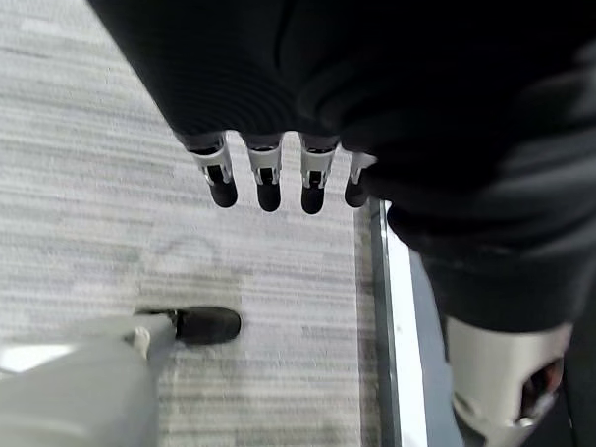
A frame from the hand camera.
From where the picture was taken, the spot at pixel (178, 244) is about 0.591 m away.
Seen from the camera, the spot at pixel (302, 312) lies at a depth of 0.600 m.
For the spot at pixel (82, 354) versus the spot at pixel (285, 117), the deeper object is the spot at pixel (82, 354).
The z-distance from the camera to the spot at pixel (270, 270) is 0.614 m.
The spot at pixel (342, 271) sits 0.649 m from the camera.
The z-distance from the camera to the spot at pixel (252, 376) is 0.540 m.
